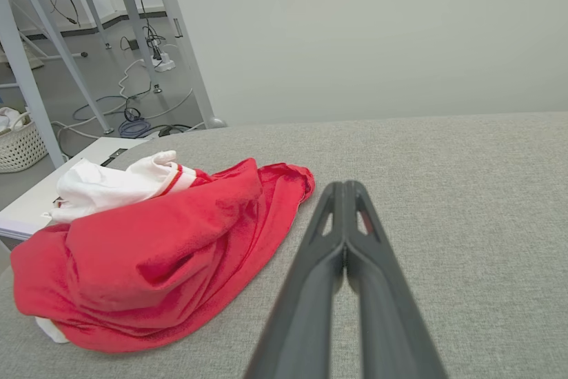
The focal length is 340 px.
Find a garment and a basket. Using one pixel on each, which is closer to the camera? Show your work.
Garment: at (129, 273), depth ≈ 18.2 cm
Basket: at (4, 152), depth ≈ 105.2 cm
Compare the depths: 18.2 < 105.2
Closer to the camera: garment
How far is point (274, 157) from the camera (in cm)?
39.4
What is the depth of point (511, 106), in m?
0.681
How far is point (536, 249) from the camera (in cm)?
25.8
